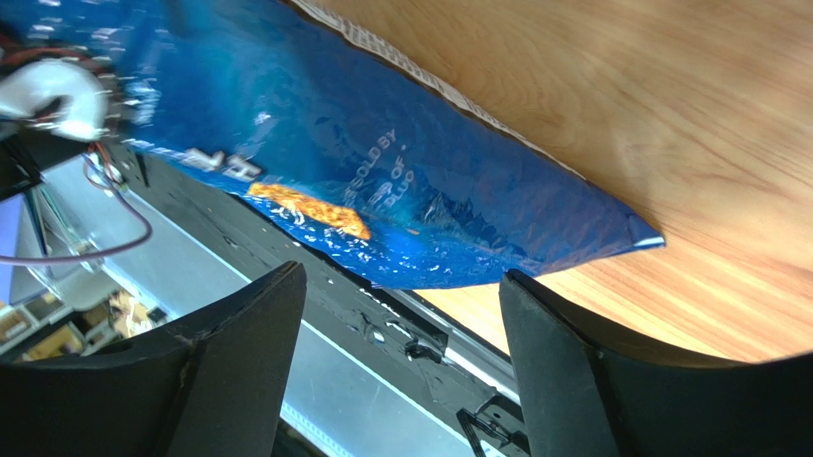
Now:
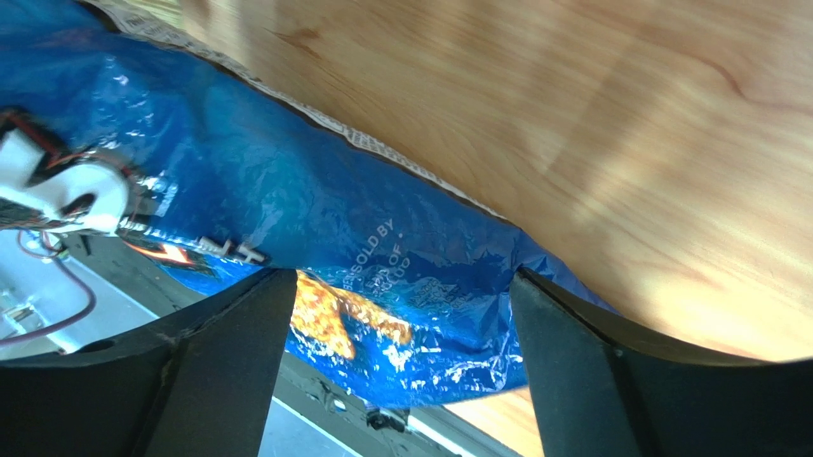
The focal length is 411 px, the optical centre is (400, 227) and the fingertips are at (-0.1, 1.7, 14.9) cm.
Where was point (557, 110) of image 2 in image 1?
[631, 2]
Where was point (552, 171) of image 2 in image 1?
[623, 76]
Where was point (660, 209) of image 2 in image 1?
[739, 114]
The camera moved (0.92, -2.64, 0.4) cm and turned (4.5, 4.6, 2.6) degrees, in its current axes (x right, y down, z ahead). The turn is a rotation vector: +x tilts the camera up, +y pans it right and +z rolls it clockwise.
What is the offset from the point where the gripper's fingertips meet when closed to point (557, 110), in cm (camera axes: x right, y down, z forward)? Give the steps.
Same point in image 1: (631, 2)
Lens distortion: small
Corrected for the turn = (631, 2) rotated by (-4.5, -4.6, -2.6) degrees = (573, 41)
Parallax in y = 41 - 110 = -69 px
Pixels from centre = 41 - 227 = -186 px
Depth = (focal length · move down - pixels from centre · move ahead) / parallax = (411 · (-2.64) - (-186) · 0.4) / (-69) = (-1085.04 - (-74.4)) / (-69) = -1010.64 / (-69) = 14.6 cm
Right of the camera = (x - centre x) · depth / focal length = (557 - 400) · 14.6 / 411 = 5.6 cm
Down from the camera = (y - centre y) · depth / focal length = (110 - 227) · 14.6 / 411 = -4.2 cm
Offset = (right, down, depth) - fingertips = (5.6, -4.2, 14.6) - (-0.1, 1.7, 14.9) = (5.7, -5.9, -0.3) cm
Between the fingers? no
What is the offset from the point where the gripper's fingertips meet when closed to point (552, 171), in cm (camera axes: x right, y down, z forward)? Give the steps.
Same point in image 1: (623, 76)
Lens distortion: small
Corrected for the turn = (623, 76) rotated by (-4.5, -4.6, -2.6) degrees = (571, 108)
Parallax in y = 108 - 171 = -63 px
Pixels from centre = 108 - 227 = -119 px
Depth = (focal length · move down - pixels from centre · move ahead) / parallax = (411 · (-2.64) - (-119) · 0.4) / (-63) = (-1085.04 - (-47.6)) / (-63) = -1037.44 / (-63) = 16.5 cm
Right of the camera = (x - centre x) · depth / focal length = (552 - 400) · 16.5 / 411 = 6.1 cm
Down from the camera = (y - centre y) · depth / focal length = (171 - 227) · 16.5 / 411 = -2.2 cm
Offset = (right, down, depth) - fingertips = (6.1, -2.2, 16.5) - (-0.1, 1.7, 14.9) = (6.2, -3.9, 1.6) cm
Between the fingers? no
